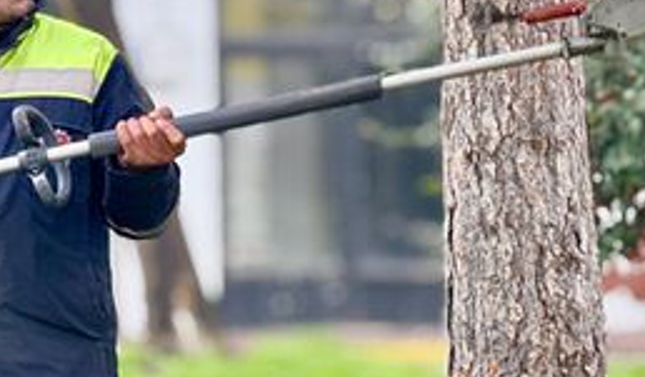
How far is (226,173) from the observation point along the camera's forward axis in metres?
64.2

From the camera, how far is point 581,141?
58.6ft

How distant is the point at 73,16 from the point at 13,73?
32387mm

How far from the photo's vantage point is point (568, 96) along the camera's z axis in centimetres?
1780

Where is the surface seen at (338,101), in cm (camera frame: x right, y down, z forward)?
(3, -17, 1308)

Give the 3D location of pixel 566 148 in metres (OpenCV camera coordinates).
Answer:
(0.63, -0.10, 17.77)

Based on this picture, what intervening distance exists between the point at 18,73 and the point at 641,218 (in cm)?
1196

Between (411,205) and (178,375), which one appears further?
(411,205)

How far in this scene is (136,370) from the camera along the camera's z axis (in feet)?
148

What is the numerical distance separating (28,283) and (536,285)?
13.9 ft

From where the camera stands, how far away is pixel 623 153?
995 inches

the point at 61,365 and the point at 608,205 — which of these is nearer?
the point at 61,365

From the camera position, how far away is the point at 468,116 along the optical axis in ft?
58.2

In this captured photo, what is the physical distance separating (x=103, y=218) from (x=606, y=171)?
11.5 meters

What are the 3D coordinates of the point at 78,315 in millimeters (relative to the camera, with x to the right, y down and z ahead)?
(-486, 254, 13712)

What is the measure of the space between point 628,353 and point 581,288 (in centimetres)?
3439

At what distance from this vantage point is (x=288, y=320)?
62908mm

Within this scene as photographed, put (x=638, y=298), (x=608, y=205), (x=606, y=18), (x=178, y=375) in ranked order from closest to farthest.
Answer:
1. (x=606, y=18)
2. (x=608, y=205)
3. (x=178, y=375)
4. (x=638, y=298)

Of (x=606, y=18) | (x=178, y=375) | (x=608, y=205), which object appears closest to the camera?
(x=606, y=18)

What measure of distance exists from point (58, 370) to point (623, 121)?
11742mm

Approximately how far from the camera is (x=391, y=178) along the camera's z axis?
63.4 metres

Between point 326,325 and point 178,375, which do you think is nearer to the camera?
point 178,375

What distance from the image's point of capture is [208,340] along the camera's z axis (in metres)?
48.8
